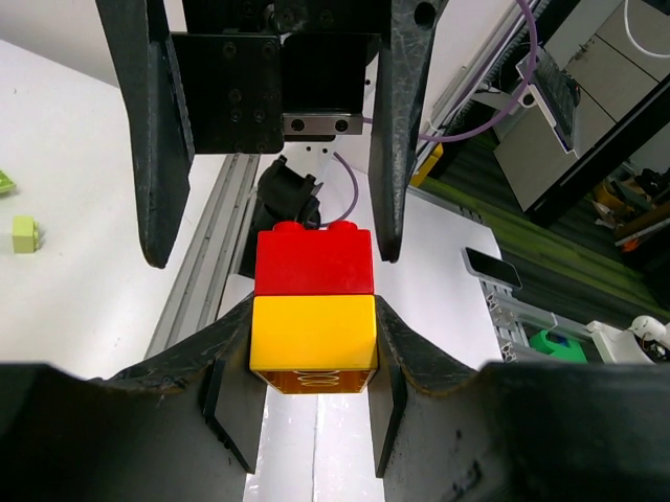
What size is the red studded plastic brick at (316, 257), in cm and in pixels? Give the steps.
Actual span: about 3.2 cm
Edge pixels: (257, 259), (371, 257)
Span in pixels = sqrt((371 - 257)^2 + (259 - 257)^2) = 114 px
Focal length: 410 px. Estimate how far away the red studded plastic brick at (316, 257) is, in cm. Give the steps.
Depth = focal length * actual span / span in pixels = 410 * 3.2 / 114 = 11.5 cm
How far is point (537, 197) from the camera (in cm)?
369.6
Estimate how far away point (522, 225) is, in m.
3.70
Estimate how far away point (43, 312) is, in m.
0.45
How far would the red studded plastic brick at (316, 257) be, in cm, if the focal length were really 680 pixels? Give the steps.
Depth = focal length * actual span / span in pixels = 680 * 3.2 / 114 = 19.1 cm
